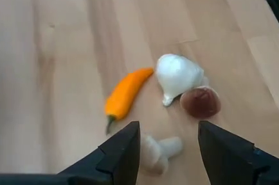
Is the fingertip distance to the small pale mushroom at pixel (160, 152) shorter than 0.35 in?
No

